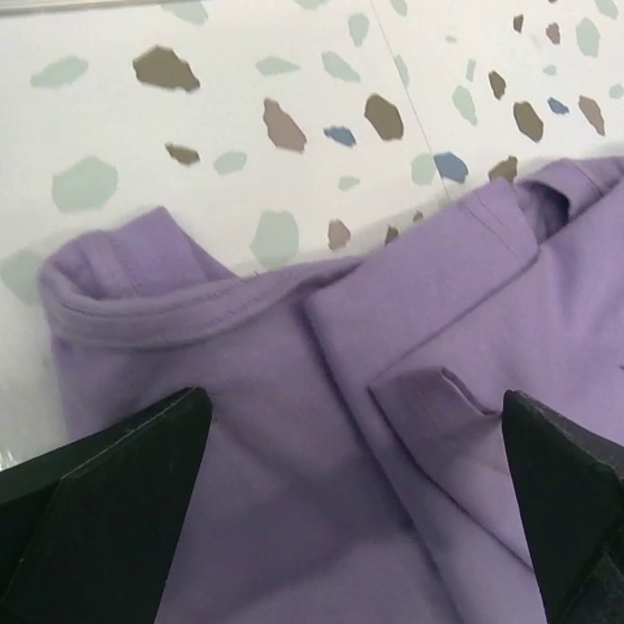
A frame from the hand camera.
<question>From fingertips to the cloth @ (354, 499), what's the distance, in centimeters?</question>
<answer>Looks like 4.2 centimetres.</answer>
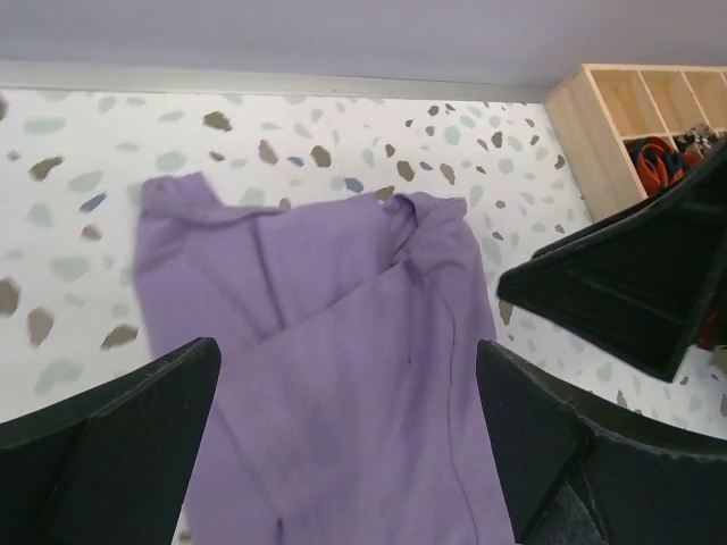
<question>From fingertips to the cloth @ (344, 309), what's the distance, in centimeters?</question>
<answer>Looks like 13.2 centimetres.</answer>
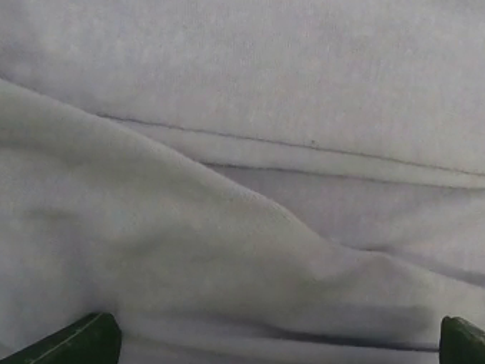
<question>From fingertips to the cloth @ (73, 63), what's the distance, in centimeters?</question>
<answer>Looks like 8.4 centimetres.</answer>
